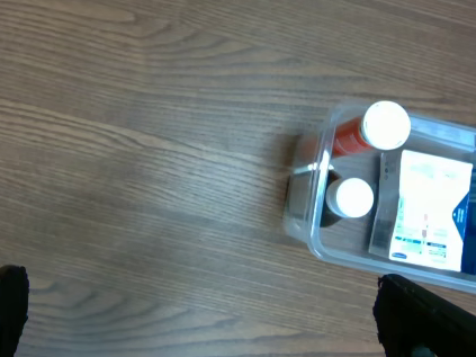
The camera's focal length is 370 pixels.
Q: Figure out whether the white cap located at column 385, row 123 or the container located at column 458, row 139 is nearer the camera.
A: the white cap
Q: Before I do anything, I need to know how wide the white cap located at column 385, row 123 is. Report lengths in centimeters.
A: 3.4 centimeters
